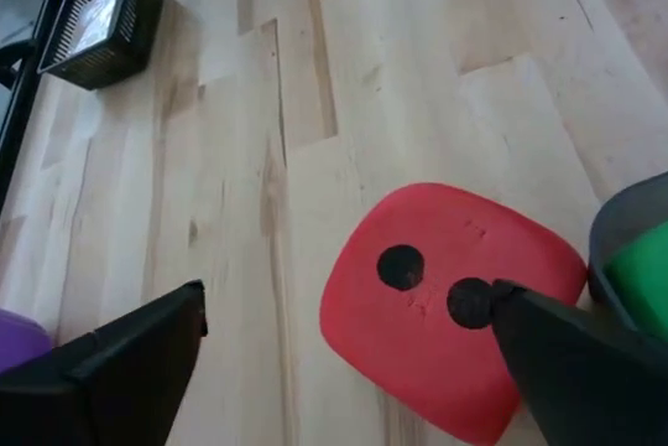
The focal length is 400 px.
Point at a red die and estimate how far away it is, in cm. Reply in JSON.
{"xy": [437, 236], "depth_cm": 14.6}
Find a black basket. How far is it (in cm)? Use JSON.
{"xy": [109, 61], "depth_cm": 41.8}
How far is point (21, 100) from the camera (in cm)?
51.7
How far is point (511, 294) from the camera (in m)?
0.10
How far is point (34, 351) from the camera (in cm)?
29.8
